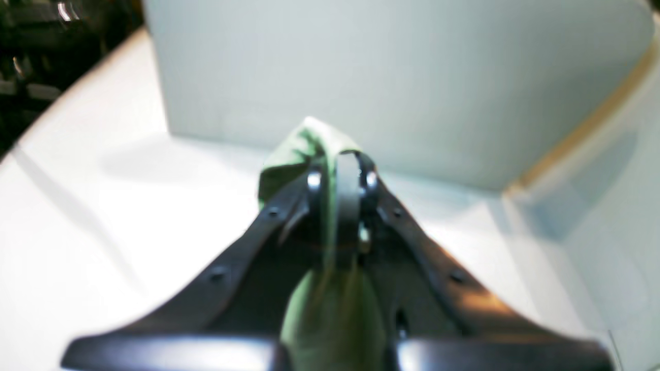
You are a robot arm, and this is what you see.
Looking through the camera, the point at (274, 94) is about 18.5 inches away.
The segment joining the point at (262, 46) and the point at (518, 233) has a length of 24.1 inches.
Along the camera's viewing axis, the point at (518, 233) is 23.5 inches out.
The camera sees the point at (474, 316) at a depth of 2.1 inches.
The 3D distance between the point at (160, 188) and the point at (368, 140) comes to 14.7 inches.
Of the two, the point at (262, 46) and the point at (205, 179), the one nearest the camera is the point at (262, 46).
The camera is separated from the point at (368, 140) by 21.3 inches.
